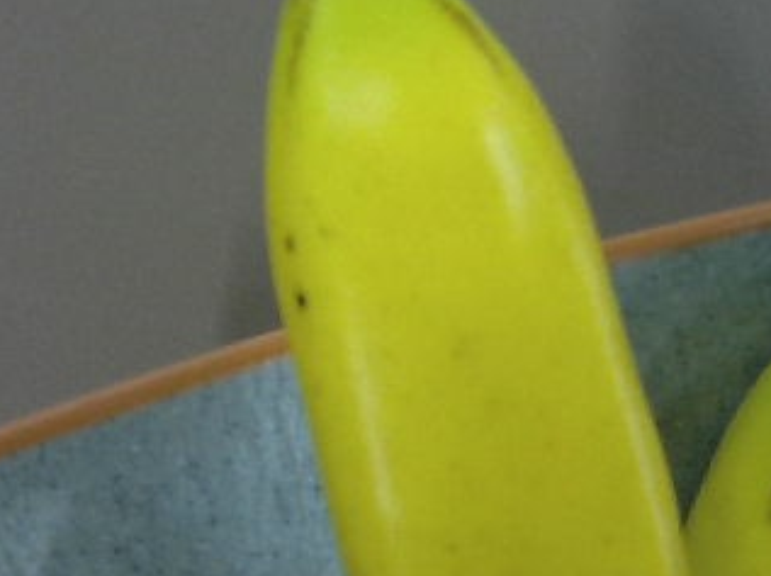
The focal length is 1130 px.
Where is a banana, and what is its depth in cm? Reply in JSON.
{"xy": [507, 521], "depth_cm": 12.0}
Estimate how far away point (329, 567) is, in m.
0.178
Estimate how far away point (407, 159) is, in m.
0.122
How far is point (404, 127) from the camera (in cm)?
12.2
